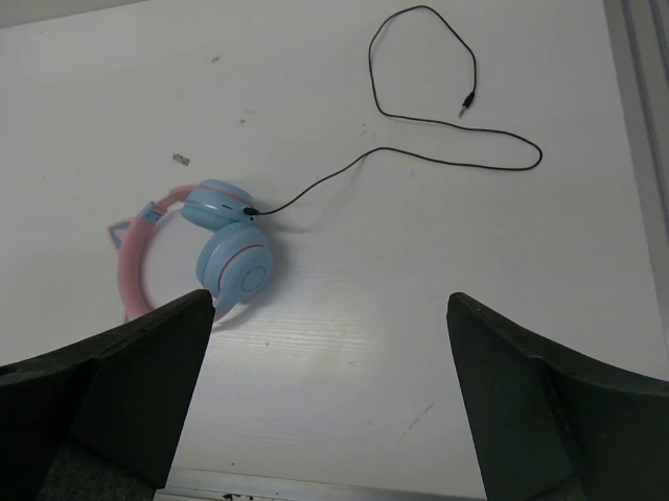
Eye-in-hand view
Which sits further from the lens, the surface at (396, 175) or the surface at (643, 284)? Answer in JSON. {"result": "surface at (396, 175)"}
How far is the surface at (550, 478) from where the picture was taken? Report lengths in millimeters. Answer in JSON. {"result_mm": 77}
The surface at (401, 239) is less than 270 millimetres from camera, true? Answer in JSON. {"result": false}
